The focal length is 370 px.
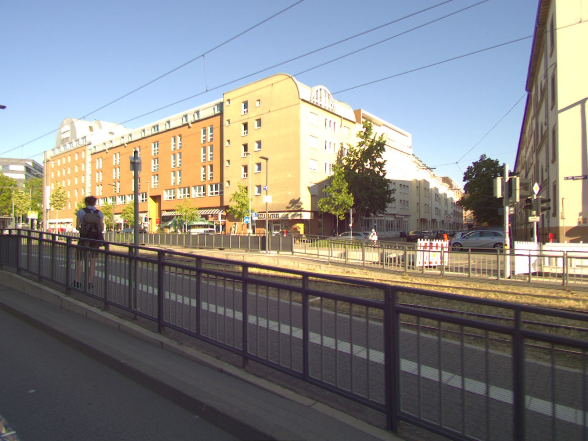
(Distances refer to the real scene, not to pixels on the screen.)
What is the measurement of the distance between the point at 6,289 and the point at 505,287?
11886 millimetres

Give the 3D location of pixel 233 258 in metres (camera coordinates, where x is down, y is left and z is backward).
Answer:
(1.64, 2.73, -16.18)

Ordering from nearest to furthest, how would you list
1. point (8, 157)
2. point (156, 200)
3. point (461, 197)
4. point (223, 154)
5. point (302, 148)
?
point (8, 157), point (302, 148), point (223, 154), point (461, 197), point (156, 200)

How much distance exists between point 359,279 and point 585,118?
17.1m

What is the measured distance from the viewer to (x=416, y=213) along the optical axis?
71239 millimetres

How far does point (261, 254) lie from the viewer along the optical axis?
16.6m

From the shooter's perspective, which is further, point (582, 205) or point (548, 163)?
point (548, 163)

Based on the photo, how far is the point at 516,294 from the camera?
879 cm

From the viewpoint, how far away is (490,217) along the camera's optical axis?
126 feet

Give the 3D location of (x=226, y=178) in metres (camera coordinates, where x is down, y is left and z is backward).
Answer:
(-5.56, 9.06, -48.92)

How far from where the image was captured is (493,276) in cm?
1212

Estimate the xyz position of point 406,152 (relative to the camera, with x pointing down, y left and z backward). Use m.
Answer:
(-12.12, -20.51, -69.01)

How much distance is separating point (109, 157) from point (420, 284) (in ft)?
246

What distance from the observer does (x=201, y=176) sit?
5361 cm

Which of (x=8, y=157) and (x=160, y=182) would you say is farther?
(x=160, y=182)

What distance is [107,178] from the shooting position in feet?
237

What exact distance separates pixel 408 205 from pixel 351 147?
2928cm

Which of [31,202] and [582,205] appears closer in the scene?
[582,205]

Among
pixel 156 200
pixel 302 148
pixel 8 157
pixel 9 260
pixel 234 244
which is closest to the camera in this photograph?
pixel 9 260

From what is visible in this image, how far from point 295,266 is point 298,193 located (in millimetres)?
27924

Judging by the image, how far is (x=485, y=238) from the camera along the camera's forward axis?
27.5 metres

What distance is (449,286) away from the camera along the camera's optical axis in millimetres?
9925

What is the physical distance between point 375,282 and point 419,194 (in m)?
67.1
